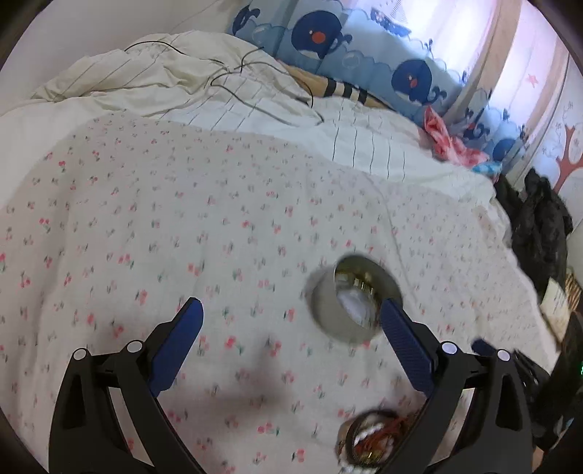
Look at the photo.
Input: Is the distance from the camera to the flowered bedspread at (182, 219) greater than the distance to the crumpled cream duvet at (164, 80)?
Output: no
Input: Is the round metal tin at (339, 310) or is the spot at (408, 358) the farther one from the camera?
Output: the round metal tin at (339, 310)
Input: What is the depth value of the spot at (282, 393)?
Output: 0.165 meters
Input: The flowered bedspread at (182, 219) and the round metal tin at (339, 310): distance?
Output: 0.204 meters
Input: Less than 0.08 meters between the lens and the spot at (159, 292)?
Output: no
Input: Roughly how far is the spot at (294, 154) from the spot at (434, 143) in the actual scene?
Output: 0.702 meters
